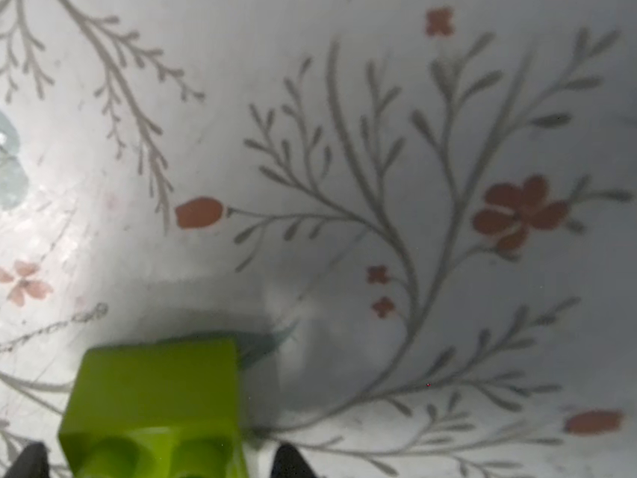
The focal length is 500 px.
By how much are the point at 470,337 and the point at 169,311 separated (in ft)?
0.181

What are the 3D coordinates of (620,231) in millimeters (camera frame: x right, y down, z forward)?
(45, -2, 98)

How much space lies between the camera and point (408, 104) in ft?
0.269

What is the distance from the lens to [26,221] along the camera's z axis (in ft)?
0.266

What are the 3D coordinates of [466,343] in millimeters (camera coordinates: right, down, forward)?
(25, 17, 106)

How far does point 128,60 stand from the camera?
0.233ft

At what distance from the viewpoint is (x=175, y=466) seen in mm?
82

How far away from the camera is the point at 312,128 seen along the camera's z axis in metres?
0.081

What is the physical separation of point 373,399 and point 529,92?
0.060 metres

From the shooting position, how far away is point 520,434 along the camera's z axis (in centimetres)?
11.9

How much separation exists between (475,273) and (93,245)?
0.067 meters

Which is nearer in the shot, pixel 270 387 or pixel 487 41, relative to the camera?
pixel 487 41

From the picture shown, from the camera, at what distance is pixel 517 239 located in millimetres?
97

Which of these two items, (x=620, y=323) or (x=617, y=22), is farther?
(x=620, y=323)

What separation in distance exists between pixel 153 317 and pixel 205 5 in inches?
2.17

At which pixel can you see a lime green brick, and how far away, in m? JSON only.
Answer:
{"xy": [157, 399], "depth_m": 0.086}

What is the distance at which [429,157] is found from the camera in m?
0.087
